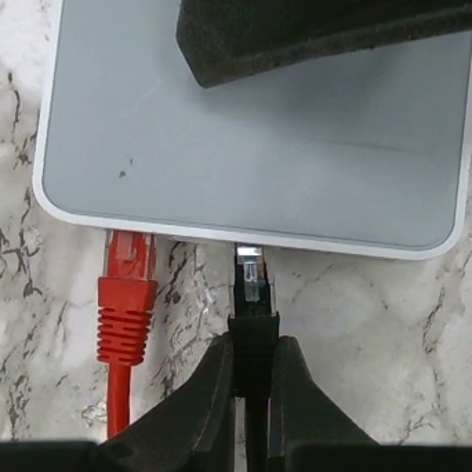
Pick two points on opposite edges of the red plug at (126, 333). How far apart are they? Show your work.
Physical size: about 1.2 cm
Endpoints: (98, 333), (148, 333)
Size in pixels = 148 - 98 = 50 px
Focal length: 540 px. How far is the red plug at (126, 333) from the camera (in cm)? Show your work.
Distance = focal length * physical size / size in pixels = 540 * 1.2 / 50 = 13.0 cm
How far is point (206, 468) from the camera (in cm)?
6.6
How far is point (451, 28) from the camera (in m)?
0.078
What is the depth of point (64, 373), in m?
0.166
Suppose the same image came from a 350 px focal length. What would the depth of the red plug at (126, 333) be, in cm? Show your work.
Distance = focal length * physical size / size in pixels = 350 * 1.2 / 50 = 8.4 cm
